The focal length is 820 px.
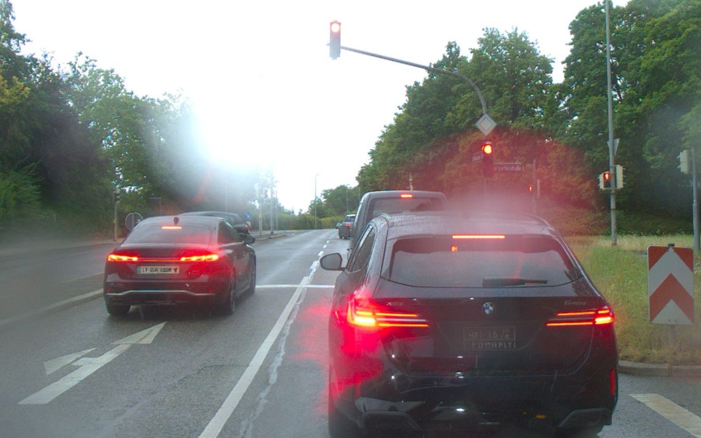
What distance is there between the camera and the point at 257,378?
785 cm

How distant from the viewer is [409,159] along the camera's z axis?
66.7 meters

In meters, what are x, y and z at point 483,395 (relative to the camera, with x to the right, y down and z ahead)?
(0.76, 0.96, 4.70)

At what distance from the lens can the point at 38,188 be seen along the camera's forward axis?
37.7 m

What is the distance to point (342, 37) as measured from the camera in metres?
19.8

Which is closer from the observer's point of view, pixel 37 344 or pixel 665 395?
pixel 665 395

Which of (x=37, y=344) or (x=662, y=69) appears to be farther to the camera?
(x=662, y=69)

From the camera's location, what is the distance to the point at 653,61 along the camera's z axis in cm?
4352

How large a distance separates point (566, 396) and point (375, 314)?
1.23m

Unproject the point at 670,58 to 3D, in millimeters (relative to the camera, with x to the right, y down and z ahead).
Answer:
(19172, -9182, 48699)

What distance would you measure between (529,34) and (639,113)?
51.4 feet

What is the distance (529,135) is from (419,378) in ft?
200

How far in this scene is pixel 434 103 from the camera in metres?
66.3

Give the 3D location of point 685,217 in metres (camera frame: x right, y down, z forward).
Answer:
(20.66, -0.08, 50.02)

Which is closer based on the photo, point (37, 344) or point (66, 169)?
point (37, 344)

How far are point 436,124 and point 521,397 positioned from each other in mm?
61415

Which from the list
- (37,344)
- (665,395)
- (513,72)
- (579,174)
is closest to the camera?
(665,395)

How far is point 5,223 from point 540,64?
40.1 metres

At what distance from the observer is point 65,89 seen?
42.3 m

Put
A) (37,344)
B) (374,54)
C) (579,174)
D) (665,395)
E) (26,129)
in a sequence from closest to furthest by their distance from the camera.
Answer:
(665,395), (37,344), (374,54), (26,129), (579,174)

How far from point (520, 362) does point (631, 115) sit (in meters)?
43.3

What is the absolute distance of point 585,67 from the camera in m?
50.5

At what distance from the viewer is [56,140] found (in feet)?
131
